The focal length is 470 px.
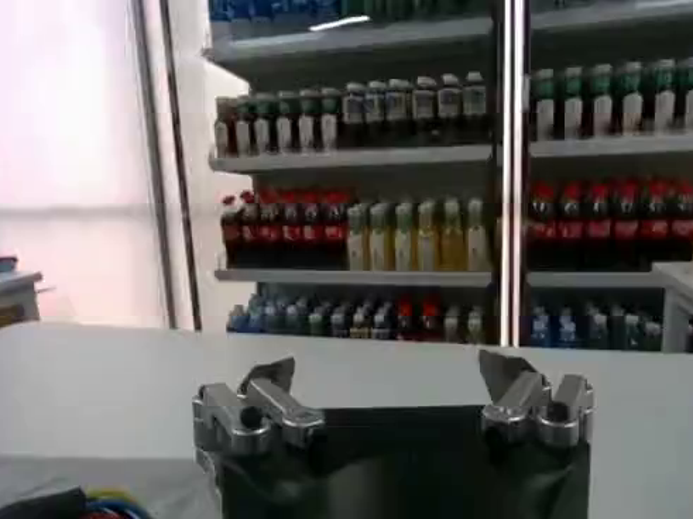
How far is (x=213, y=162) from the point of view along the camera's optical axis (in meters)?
1.55

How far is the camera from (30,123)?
2.51 meters

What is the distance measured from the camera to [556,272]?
48.64 inches

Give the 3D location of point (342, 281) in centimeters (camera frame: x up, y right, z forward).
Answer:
(-6.7, -1.1, 144.0)

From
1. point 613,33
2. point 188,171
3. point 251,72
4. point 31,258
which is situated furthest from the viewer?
point 31,258

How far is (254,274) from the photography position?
60.00 inches

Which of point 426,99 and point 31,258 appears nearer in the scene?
point 426,99

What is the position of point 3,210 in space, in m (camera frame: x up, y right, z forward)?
(0.265, -1.875, 2.676)

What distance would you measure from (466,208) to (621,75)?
529mm

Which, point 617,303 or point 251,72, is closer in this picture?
point 617,303

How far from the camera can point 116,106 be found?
7.701ft

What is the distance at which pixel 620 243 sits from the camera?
122.2 centimetres

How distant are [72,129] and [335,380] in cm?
247.1

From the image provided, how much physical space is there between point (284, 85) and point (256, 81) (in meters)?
0.11

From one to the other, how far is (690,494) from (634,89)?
1.18m

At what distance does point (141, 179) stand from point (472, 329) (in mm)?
1819

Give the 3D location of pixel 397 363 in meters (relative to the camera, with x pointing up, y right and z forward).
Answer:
(-0.129, 0.064, 0.577)

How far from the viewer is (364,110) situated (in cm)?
140.2

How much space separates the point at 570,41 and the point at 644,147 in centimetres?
39.2

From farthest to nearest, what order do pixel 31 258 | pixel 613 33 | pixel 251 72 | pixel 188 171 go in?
pixel 31 258
pixel 188 171
pixel 251 72
pixel 613 33

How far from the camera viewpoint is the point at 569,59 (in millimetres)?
1415

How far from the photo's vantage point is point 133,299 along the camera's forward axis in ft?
8.30
